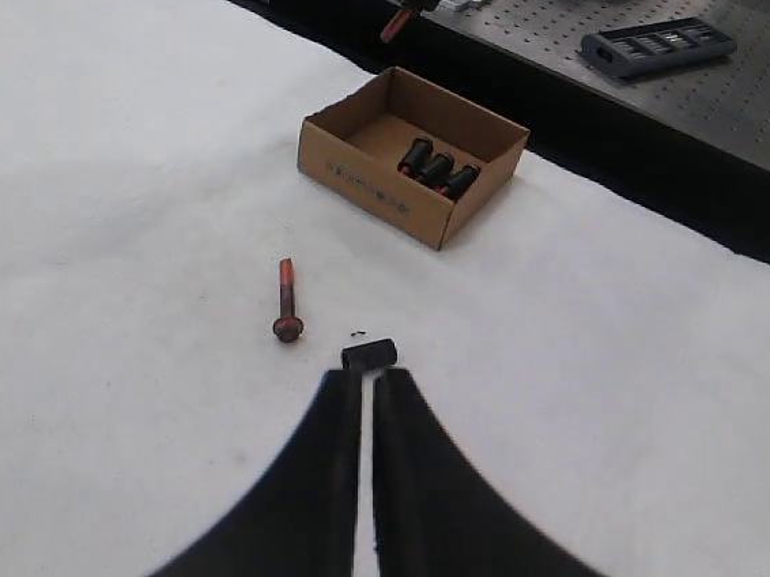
To fit around the cardboard box, the fingers should spread 169 mm.
Between the cardboard box and the loose sleeve, the more distant from the lens is the cardboard box.
The direct distance between the loose bolt seen at (287, 298) and the cardboard box seen at (369, 174) works out to 135 mm.
